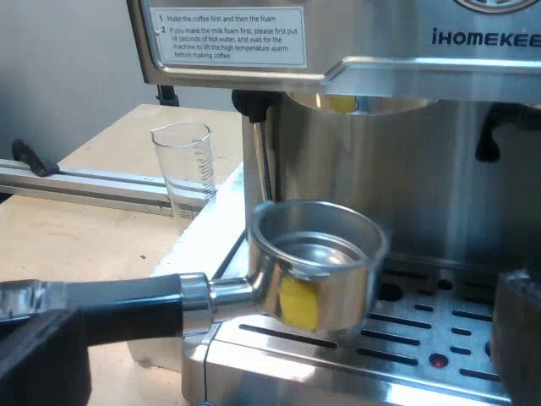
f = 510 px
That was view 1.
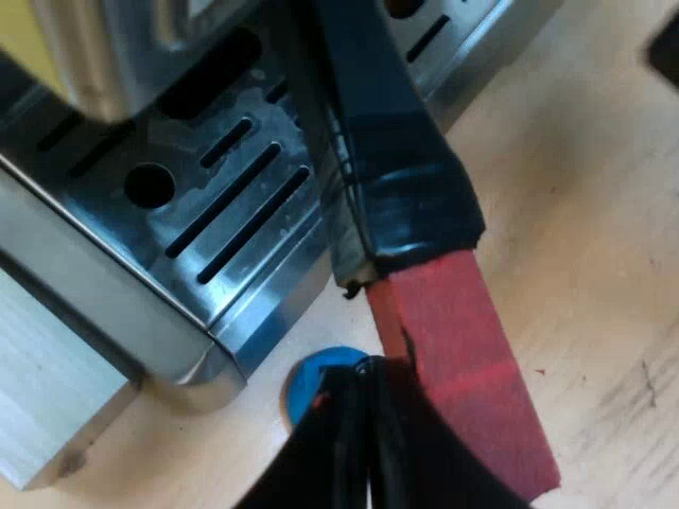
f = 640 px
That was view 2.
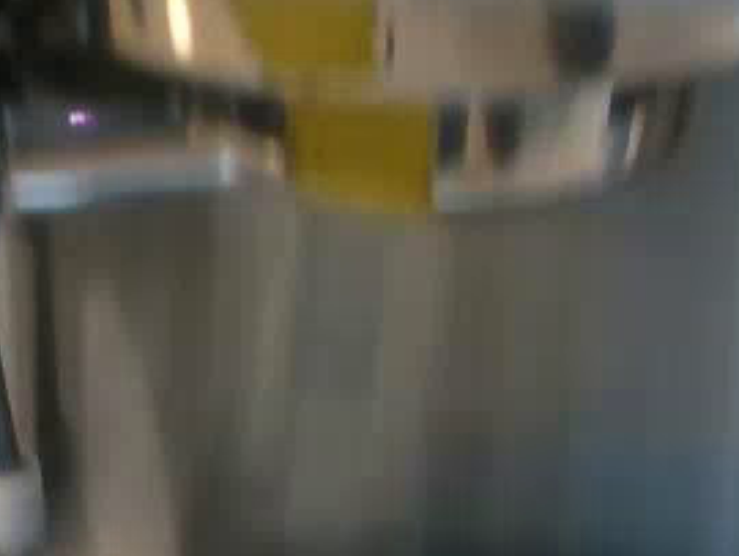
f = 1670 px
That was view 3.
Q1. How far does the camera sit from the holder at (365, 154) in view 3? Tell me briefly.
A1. About 16.2 cm from the camera.

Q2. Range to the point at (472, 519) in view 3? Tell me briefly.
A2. The point at (472, 519) in view 3 sits about 27.7 cm away.

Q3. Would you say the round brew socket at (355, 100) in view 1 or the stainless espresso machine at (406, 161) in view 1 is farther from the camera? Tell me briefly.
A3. The stainless espresso machine sits farther back.

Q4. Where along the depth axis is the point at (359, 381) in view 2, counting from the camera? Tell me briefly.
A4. Somewhere near 10.7 cm.

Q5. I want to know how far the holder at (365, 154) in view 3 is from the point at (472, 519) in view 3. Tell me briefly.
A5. It's about 12.7 cm.

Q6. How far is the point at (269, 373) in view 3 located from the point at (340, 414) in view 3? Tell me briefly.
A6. Straight line: 1.3 cm.

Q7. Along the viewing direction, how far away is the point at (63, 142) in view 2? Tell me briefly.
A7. It's about 24.7 cm away.

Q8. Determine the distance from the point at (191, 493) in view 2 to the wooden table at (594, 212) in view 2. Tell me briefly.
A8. 25.9 cm or so.

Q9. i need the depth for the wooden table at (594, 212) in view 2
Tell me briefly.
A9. About 36.7 cm.

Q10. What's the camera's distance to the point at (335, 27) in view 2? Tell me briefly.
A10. The camera is 12.5 cm from the point at (335, 27) in view 2.

